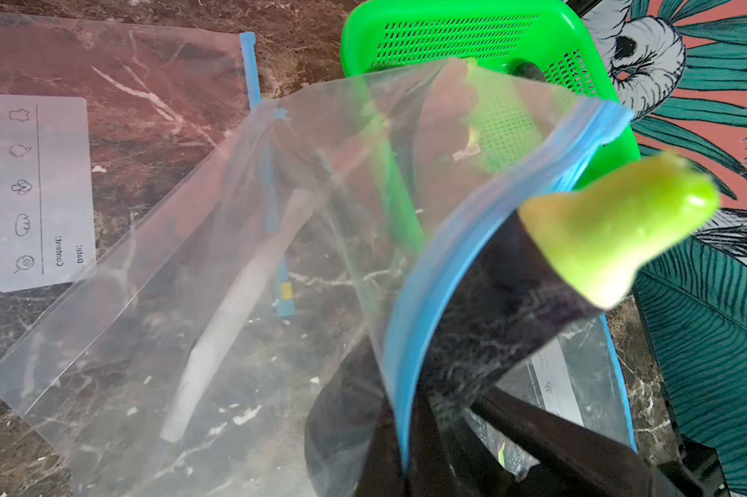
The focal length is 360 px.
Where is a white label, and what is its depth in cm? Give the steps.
Pixel: (43, 170)
Edge pixels: (44, 96), (47, 285)
Size in the image = sqrt((47 - 44)^2 + (285 - 96)^2) = 189 px
Real size ≈ 13.9 cm
Depth = focal length * real size / size in the image = 360 * 13.9 / 189 = 26.5 cm
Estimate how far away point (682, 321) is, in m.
0.570
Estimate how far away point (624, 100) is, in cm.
63.8
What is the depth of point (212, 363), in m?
0.283
